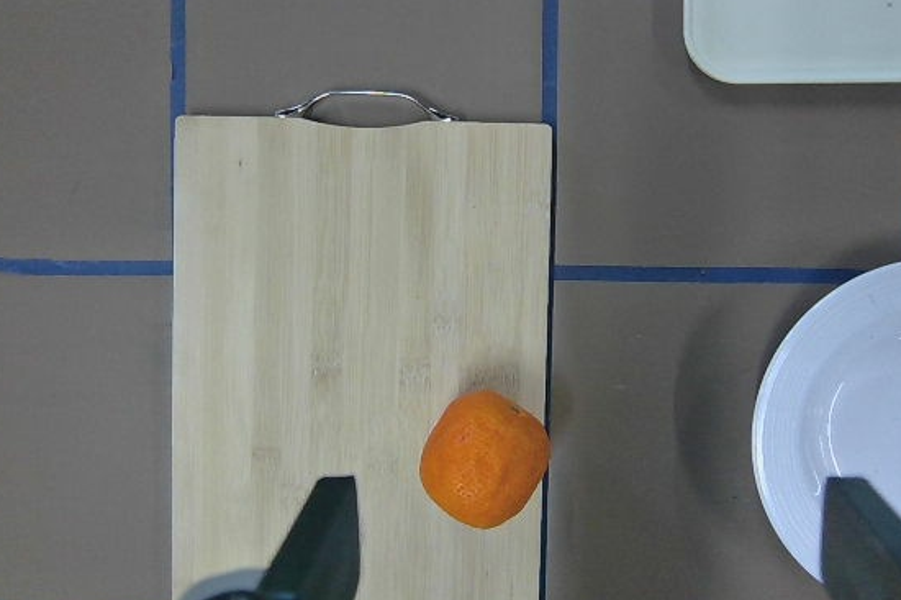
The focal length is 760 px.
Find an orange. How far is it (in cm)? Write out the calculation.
Position in the image: (485, 456)
Edge pixels: (448, 514), (518, 405)
Apparent size = sqrt((518 - 448)**2 + (514 - 405)**2) = 130 px
Real size ~ 7.3 cm
Depth = focal length * real size / apparent size = 760 * 7.3 / 130 = 42.7 cm
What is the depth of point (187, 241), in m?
0.49
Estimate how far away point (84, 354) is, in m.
0.50
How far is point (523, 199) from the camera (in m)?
0.48
